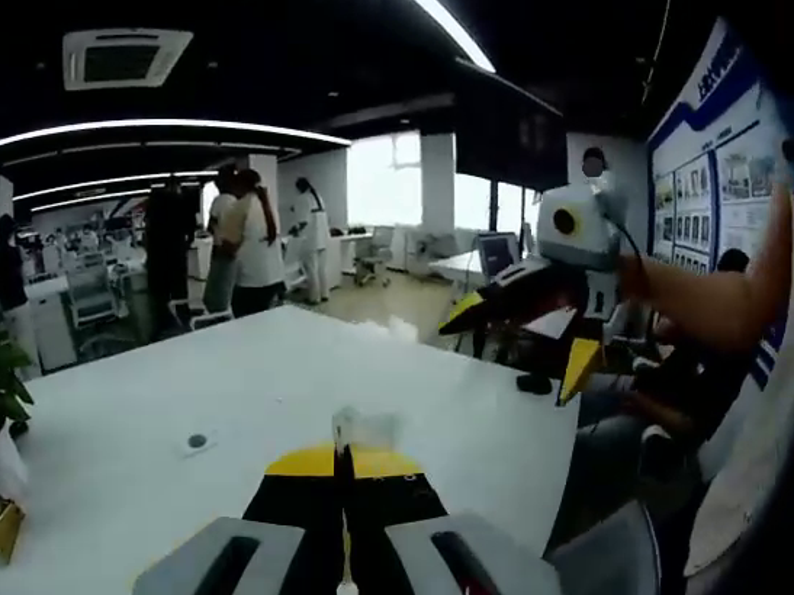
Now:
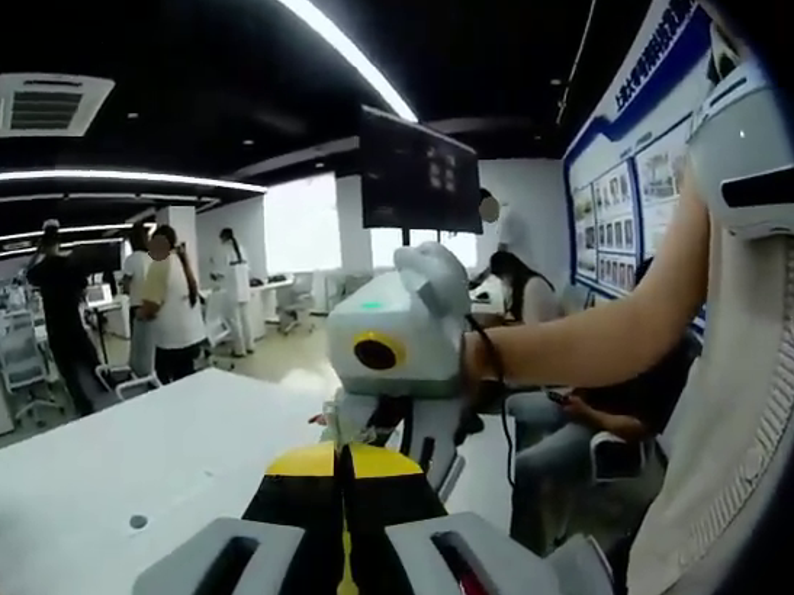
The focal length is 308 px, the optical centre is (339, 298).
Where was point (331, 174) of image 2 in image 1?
[416, 132]
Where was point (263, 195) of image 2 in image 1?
[347, 147]
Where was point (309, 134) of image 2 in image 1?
[396, 88]
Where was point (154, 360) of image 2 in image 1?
[231, 297]
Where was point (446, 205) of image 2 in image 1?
[534, 165]
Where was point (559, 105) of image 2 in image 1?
[644, 84]
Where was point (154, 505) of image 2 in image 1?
[217, 427]
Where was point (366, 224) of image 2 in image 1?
[459, 171]
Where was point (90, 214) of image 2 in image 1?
[168, 161]
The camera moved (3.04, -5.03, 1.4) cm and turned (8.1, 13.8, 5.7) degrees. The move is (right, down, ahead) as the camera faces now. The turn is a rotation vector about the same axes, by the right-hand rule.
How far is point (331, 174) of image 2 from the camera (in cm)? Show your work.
Same point in image 1: (416, 132)
Lens distortion: too large to triangulate
Depth by eye ≈ 539.9 cm
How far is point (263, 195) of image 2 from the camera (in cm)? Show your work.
Same point in image 1: (347, 147)
Lens distortion: too large to triangulate
Depth by eye ≈ 599.9 cm
